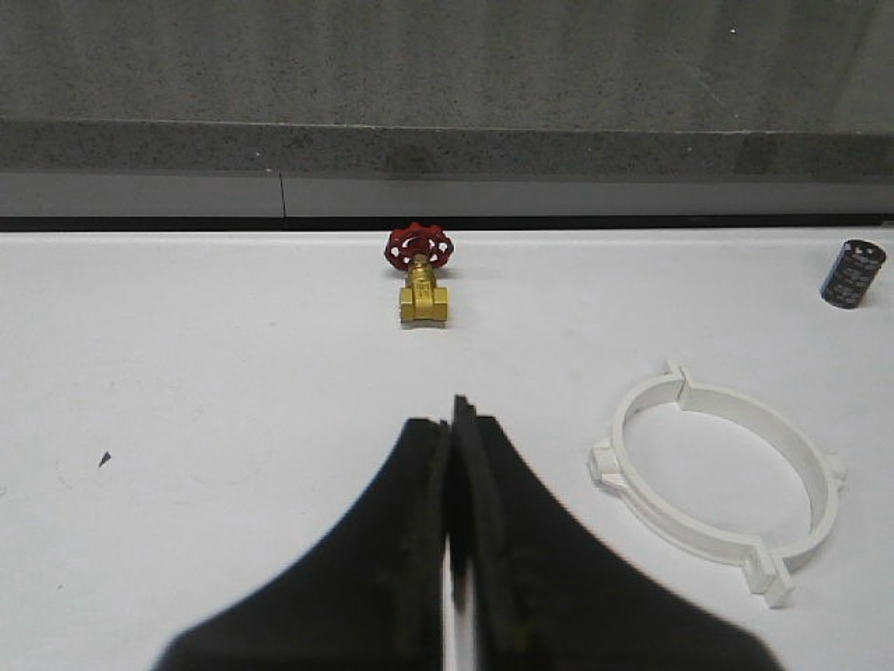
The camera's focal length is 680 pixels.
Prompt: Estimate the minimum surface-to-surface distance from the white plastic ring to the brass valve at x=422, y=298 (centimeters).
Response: 13.4 cm

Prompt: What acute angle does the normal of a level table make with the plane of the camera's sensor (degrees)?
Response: 42°

